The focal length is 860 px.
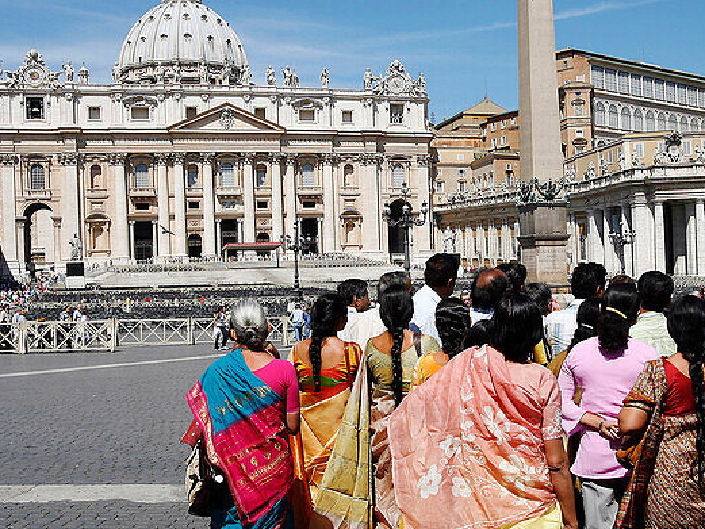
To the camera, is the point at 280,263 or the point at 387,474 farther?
the point at 280,263

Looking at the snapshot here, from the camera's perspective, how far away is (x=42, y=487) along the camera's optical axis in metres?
8.23

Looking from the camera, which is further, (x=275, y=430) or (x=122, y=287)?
(x=122, y=287)

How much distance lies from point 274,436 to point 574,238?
5876 cm

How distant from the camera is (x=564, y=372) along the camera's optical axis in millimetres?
4896

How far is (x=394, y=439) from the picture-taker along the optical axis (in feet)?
13.3

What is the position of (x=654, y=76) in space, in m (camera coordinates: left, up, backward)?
(-25.22, 15.68, -70.47)

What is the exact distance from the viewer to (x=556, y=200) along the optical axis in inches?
657

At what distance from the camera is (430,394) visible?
3913 mm

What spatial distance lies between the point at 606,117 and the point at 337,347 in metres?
64.6

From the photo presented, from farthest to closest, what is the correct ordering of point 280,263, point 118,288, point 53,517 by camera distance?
point 280,263 > point 118,288 > point 53,517

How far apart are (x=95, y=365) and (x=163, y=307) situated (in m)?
11.6

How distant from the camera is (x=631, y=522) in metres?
4.26

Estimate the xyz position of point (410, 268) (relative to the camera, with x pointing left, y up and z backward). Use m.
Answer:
(-4.22, -0.30, -61.39)

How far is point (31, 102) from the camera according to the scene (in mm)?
82037

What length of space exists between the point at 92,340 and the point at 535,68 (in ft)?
52.6

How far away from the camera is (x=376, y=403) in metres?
5.15

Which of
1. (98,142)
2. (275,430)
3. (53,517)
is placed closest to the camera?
(275,430)

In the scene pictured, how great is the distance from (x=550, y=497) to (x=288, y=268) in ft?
191

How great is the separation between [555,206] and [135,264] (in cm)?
5627

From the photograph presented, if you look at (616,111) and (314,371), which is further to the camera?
(616,111)

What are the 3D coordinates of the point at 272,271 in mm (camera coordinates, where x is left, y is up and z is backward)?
(5511, -490, -61294)

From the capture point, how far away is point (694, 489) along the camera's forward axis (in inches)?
157
